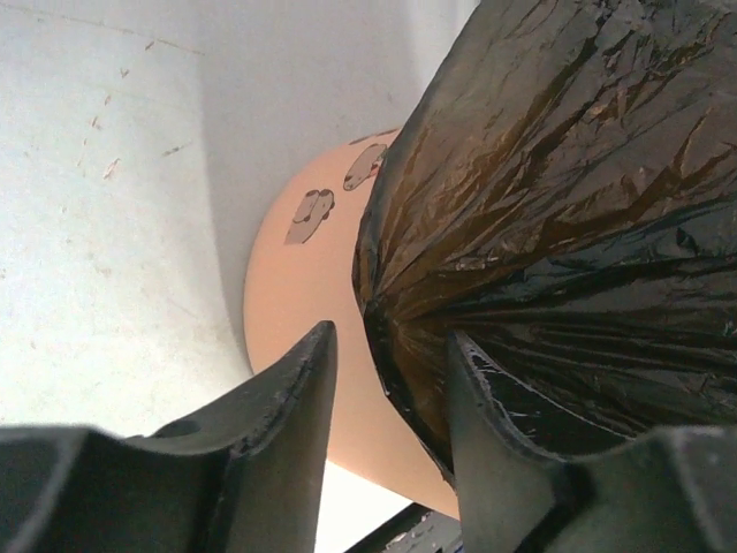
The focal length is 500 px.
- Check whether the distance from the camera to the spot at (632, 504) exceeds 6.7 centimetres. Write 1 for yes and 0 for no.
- 0
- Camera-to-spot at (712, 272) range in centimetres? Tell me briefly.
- Estimated at 11.1 centimetres.
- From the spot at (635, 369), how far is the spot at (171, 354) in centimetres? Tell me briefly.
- About 20.5 centimetres apart.
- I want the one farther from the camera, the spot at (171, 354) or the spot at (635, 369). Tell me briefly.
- The spot at (171, 354), I'd say.
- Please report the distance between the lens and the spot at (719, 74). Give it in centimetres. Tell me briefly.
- About 12.3 centimetres.
